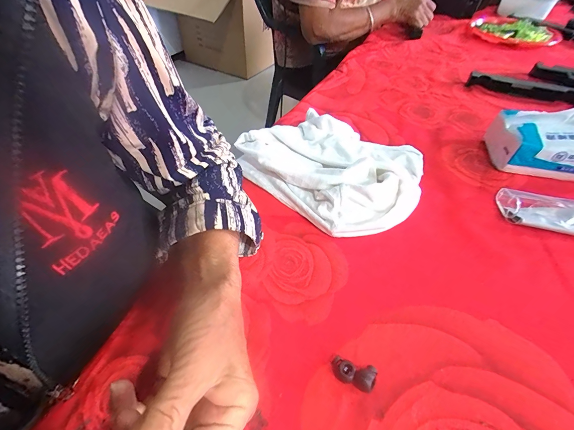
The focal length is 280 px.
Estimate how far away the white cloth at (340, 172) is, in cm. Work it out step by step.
Opposite edges: (237, 139), (416, 206)
True size: about 25.0 cm
Size in pixels = sqrt((416 - 237)^2 + (206 - 139)^2) = 191 px
Depth = focal length * true size / size in pixels = 280 * 25.0 / 191 = 36.6 cm
